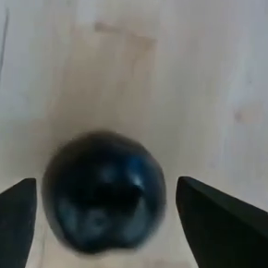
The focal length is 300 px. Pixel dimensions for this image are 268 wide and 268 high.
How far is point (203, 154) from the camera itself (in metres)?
0.173

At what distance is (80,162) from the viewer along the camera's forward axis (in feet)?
0.412

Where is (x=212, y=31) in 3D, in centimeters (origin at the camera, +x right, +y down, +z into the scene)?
(4.0, -5.3, 16.6)

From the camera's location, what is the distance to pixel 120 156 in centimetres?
13.0

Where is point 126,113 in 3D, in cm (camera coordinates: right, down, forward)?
(-0.5, -1.1, 16.2)

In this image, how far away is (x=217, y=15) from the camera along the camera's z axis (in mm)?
165

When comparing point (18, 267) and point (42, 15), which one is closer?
point (18, 267)

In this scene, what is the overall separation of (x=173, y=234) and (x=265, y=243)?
0.115 meters

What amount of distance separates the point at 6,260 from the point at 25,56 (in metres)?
0.109

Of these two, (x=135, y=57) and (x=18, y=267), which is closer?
(x=18, y=267)

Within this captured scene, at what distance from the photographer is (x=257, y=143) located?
179 mm

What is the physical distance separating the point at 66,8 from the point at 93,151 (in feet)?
0.246

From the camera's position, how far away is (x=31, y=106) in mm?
152

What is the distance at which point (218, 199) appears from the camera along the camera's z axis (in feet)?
0.294

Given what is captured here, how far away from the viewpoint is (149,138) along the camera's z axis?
166 millimetres

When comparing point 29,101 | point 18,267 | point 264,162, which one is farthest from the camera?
point 264,162

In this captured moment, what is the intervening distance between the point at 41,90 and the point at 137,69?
0.051 m
